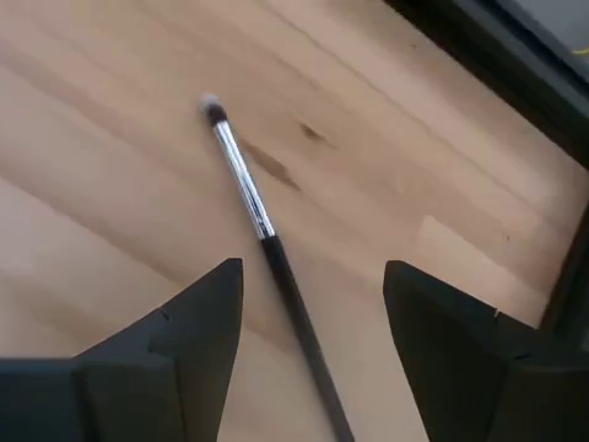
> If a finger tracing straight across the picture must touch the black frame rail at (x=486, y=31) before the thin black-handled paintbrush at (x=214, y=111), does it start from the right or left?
Right.
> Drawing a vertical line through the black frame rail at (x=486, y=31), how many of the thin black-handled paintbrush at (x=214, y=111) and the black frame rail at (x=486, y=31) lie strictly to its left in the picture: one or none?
One.
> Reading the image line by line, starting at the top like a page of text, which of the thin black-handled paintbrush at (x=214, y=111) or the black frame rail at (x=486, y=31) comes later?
The thin black-handled paintbrush.
